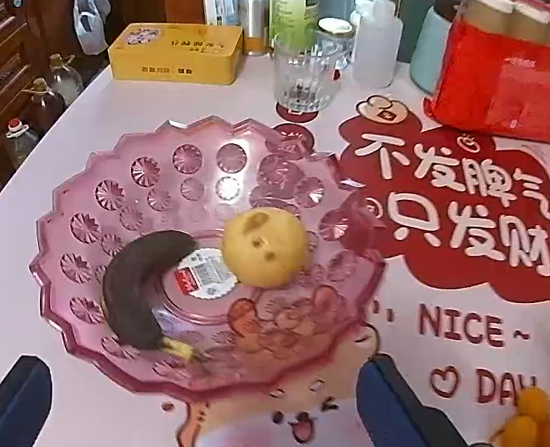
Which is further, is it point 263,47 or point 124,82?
point 263,47

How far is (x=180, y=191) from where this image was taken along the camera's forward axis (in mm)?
419

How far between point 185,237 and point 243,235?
0.244 ft

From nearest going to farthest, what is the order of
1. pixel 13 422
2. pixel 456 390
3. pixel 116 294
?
pixel 13 422
pixel 116 294
pixel 456 390

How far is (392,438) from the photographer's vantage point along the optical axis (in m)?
0.092

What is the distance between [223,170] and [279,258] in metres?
0.130

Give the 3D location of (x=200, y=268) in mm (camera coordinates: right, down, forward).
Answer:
(-65, 40, 386)

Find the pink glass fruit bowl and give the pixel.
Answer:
(87,218)

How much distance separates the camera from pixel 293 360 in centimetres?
27.3

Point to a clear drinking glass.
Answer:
(301,79)

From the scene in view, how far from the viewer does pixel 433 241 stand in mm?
436

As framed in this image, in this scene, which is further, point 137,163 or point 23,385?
point 137,163

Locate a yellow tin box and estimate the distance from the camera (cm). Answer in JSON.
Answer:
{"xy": [175, 51], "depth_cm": 56.3}

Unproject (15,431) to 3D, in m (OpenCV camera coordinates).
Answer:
(-0.056, 0.046, 0.077)

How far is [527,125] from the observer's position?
1.814ft

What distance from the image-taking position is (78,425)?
0.284m

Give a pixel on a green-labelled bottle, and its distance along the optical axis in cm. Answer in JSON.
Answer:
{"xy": [293, 1], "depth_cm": 55.6}

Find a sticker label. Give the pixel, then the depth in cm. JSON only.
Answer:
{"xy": [201, 273], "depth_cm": 38.2}

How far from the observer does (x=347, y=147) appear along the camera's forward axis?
1.706 feet

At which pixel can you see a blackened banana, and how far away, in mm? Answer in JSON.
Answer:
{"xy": [140, 284], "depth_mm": 324}

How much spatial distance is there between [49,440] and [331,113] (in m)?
0.489

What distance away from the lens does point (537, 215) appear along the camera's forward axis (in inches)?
18.87

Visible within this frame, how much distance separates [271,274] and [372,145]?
0.871ft
